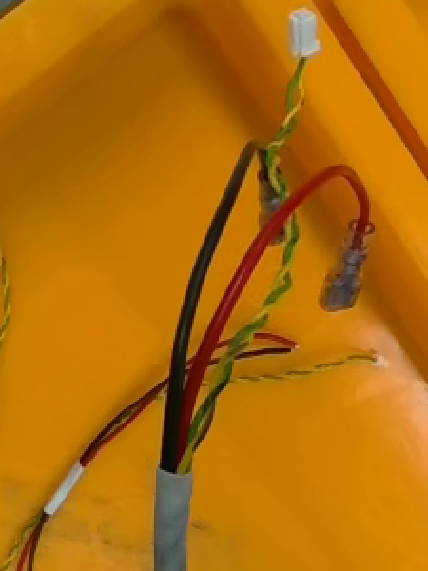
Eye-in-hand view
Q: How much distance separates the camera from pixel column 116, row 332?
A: That's 10.7 in.
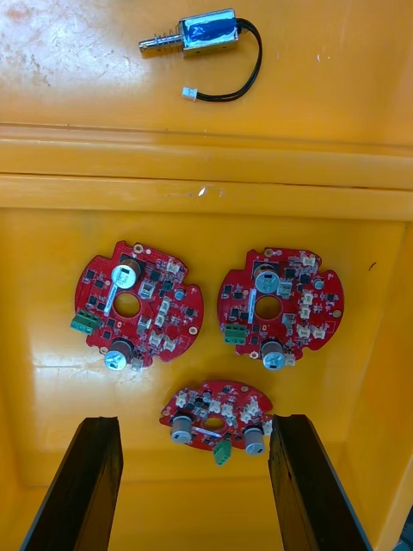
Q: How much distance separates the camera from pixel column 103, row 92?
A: That's 7.7 in.
